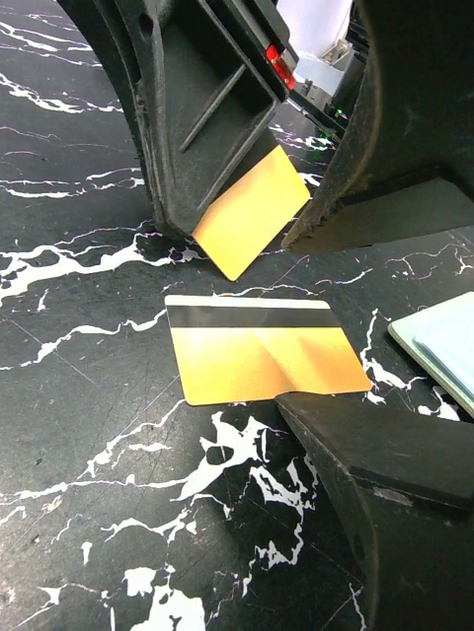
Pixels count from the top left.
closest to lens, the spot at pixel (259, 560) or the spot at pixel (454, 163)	the spot at pixel (454, 163)
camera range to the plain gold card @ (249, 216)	20.0 centimeters
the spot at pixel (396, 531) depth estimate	5.6 centimeters
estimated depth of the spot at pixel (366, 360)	18.2 centimeters
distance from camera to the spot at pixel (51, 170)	20.1 centimeters
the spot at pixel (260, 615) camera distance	10.1 centimeters
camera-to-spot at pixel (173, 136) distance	16.6 centimeters
